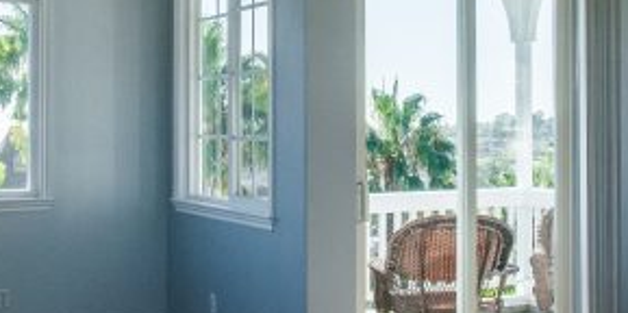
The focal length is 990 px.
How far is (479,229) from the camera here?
16.5 feet

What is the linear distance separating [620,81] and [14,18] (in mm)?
3367

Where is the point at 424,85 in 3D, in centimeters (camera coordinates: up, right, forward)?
(35, 54, 481)

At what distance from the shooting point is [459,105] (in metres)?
4.90

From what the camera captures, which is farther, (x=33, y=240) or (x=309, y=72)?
(x=33, y=240)

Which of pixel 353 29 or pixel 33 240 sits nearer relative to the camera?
pixel 353 29

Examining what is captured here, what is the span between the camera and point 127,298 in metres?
5.79

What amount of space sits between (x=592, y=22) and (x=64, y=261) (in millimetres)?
3187

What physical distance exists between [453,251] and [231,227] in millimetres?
1133

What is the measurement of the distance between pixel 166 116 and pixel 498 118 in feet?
6.49

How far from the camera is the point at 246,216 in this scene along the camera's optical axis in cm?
493

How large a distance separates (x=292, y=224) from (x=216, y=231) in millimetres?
832

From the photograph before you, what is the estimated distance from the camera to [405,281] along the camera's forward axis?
16.0 feet

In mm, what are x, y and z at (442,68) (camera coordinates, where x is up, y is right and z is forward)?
(435, 634, 4855)

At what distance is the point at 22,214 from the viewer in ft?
18.0

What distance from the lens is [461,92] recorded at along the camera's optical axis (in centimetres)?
489

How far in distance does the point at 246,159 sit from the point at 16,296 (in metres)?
1.54

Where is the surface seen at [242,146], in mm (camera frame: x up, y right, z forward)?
(52, -371, 5128)

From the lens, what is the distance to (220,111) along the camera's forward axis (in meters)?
5.38

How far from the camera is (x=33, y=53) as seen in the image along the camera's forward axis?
18.1 feet
